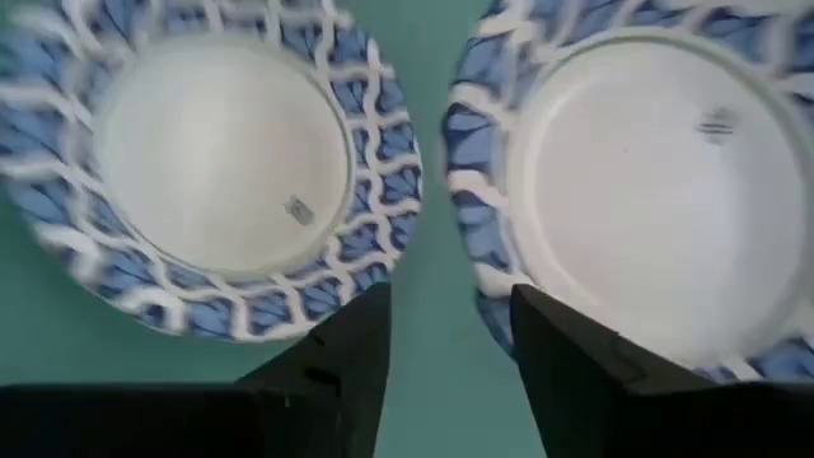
**What's the camera depth reading for the blue-patterned bowl @ (78, 42)?**
0.165 m

**lateral/vertical alignment correction for the blue-patterned bowl @ (78, 42)**
0.147 m to the left / 0.070 m up

